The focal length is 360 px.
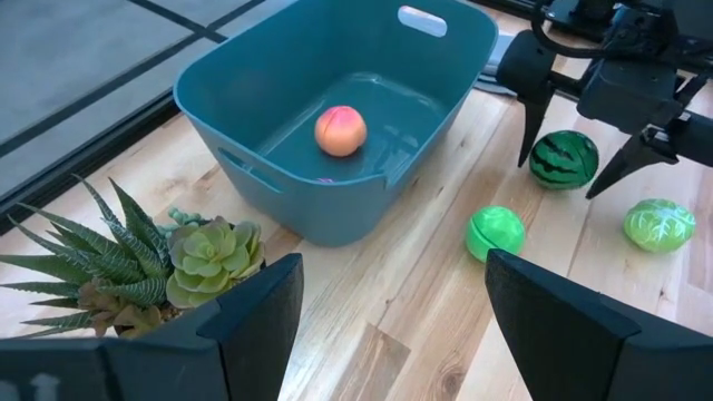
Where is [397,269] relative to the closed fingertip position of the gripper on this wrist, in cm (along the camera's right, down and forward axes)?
(2.3, 3.9, 21.7)

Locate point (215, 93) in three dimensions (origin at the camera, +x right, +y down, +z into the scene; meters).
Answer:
(-0.126, -0.097, 0.313)

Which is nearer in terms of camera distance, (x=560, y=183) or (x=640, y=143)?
(x=640, y=143)

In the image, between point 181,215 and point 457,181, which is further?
point 457,181

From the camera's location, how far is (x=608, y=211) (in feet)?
1.226

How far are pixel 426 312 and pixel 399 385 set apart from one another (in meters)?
0.062

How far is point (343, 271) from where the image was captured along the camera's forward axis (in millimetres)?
322

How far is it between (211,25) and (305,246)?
2.048m

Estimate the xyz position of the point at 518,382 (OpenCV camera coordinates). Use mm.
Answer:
(122, 137, 276)

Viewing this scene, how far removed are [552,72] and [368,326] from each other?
276 millimetres

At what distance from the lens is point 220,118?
0.327 m

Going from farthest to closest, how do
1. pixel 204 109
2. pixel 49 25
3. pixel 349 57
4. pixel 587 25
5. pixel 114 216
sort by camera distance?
pixel 49 25, pixel 587 25, pixel 349 57, pixel 204 109, pixel 114 216

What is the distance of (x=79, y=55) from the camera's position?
1.739 metres

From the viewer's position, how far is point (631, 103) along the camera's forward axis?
26.2cm

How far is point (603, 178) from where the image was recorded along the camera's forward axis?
0.344 meters

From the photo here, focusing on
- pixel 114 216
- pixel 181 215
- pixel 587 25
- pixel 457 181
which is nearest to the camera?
pixel 114 216

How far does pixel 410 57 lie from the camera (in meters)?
0.433

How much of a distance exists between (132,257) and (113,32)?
2204 millimetres

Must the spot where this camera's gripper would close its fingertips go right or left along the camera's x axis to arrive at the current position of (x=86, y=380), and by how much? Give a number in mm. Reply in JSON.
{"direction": "left", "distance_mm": 38}

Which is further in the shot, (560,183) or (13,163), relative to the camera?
(13,163)

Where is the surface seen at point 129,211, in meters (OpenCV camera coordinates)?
(-0.151, 0.004, 0.236)

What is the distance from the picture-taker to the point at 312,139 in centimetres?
40.9

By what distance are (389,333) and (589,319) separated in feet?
0.802

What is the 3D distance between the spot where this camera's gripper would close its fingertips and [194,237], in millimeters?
183

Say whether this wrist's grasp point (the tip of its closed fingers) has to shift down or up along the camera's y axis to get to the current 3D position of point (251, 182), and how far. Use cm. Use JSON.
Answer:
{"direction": "up", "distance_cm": 3.7}

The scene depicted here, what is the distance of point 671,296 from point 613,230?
0.242 ft

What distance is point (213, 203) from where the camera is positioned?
357 millimetres
